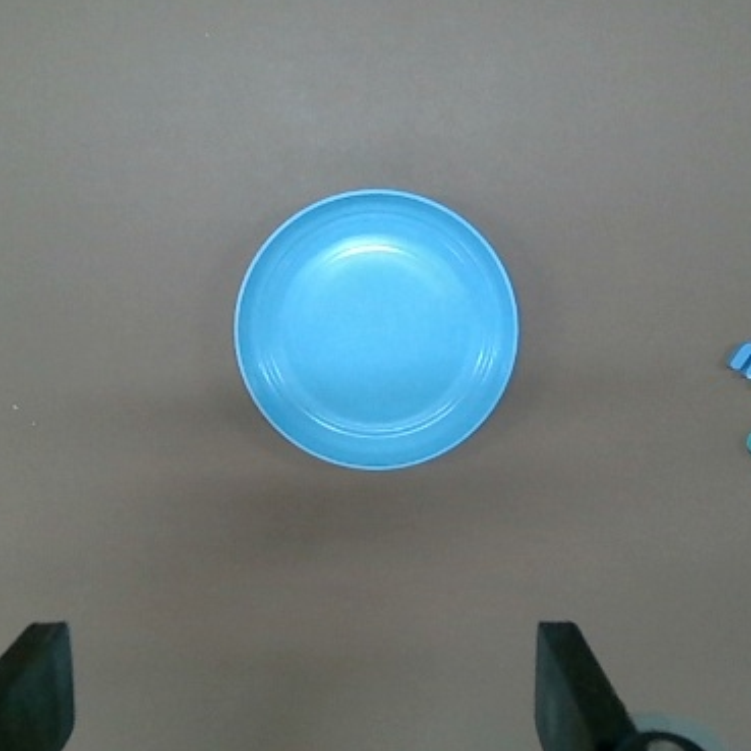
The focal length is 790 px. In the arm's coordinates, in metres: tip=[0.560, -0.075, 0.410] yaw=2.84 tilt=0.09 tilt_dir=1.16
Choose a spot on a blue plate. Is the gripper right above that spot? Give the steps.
Blue plate: pixel (375, 334)
Going straight down, the gripper lands at: (347, 330)
Gap right in the image ≈ 0.020 m
Gap up in the image ≈ -0.003 m
Image right, in the arm's axes = (cos(yaw), sin(yaw)) = (cos(2.84), sin(2.84)) = (-0.955, 0.297)
Image up, in the arm's axes = (-sin(yaw), cos(yaw)) = (-0.297, -0.955)
Move = gap right · image right + gap up · image up = 0.020 · (-0.955, 0.297) + (-0.003) · (-0.297, -0.955) = (-0.018, 0.009) m
New position = tip + move = (0.560, -0.075) + (-0.018, 0.009) = (0.542, -0.066) m
Length of the move = √((-0.018)² + 0.009²) = 0.02012 m
Lined up (within 0.02 m)? 0.02012 ≥ 0.02, so no
